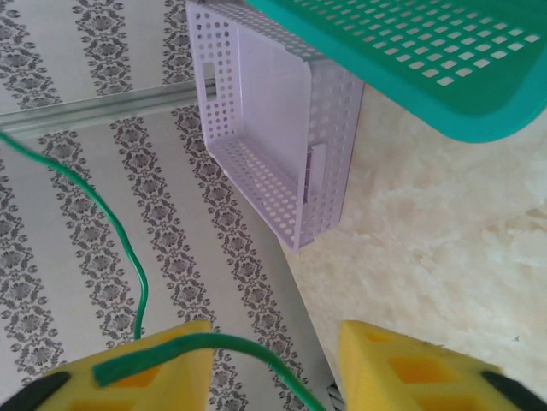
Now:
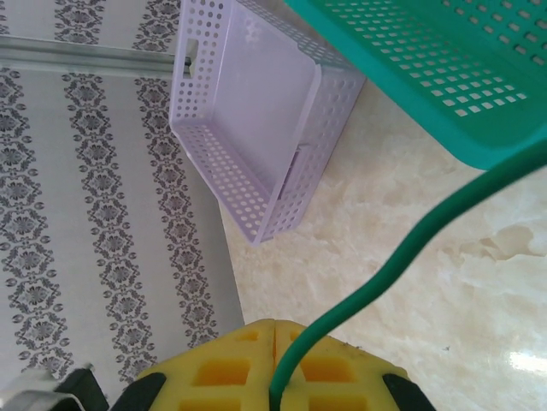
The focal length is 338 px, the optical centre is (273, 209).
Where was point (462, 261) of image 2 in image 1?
[511, 239]
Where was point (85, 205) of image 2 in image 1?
[147, 236]
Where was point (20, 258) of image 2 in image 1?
[103, 291]
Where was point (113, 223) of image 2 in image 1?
[174, 248]
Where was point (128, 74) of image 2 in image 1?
[164, 108]
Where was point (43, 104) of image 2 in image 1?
[99, 154]
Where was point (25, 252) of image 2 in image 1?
[106, 286]
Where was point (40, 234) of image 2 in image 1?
[115, 268]
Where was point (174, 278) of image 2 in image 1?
[239, 290]
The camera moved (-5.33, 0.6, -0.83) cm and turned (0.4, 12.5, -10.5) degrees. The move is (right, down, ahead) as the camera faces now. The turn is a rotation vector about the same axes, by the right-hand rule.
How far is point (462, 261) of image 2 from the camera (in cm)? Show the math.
Match in image 1: (511, 239)
Lens distortion: small
Without the rotation = (511, 239) rotated by (-0.4, -12.5, 10.5) degrees = (406, 270)
Disparity in x = 406 - 462 = -56 px
Pixels from centre = 406 - 273 = 133 px
Depth = (focal length × move right - pixels from centre × move ahead) / disparity = (338 × (-5.33) - 133 × (-0.83)) / (-56) = (-1801.54 - (-110.39)) / (-56) = -1691.15 / (-56) = 30.2 cm
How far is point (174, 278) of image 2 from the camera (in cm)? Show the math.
Match in image 1: (239, 290)
Lens distortion: small
Without the rotation = (239, 290) rotated by (-0.4, -12.5, 10.5) degrees = (146, 282)
Disparity in x = 146 - 174 = -28 px
Pixels from centre = 146 - 273 = -127 px
Depth = (focal length × move right - pixels from centre × move ahead) / disparity = (338 × (-5.33) - (-127) × (-0.83)) / (-28) = (-1801.54 - 105.41) / (-28) = -1906.95 / (-28) = 68.1 cm
